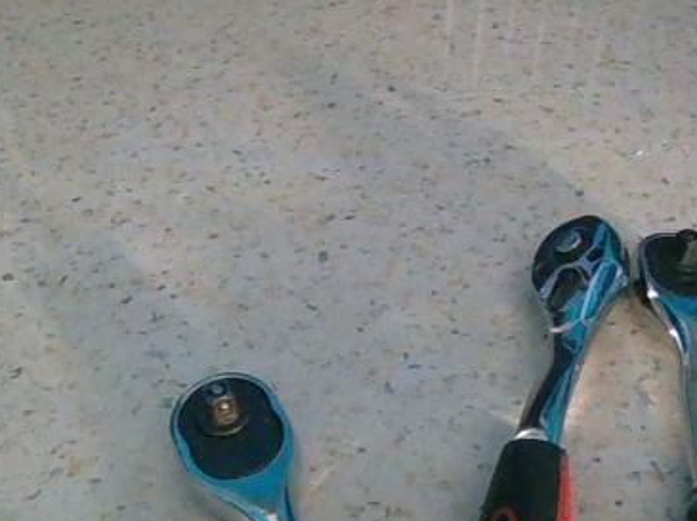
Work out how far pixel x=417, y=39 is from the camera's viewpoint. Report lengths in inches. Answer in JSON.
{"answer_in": 13.8}
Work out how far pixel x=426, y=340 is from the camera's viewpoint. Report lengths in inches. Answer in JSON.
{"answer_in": 8.5}
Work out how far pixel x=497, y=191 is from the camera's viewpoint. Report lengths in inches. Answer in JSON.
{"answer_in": 10.4}
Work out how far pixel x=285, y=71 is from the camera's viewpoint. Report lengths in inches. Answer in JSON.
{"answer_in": 13.1}
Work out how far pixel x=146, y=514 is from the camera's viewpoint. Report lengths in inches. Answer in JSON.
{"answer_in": 7.1}
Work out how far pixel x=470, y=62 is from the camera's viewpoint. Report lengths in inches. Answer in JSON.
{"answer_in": 13.2}
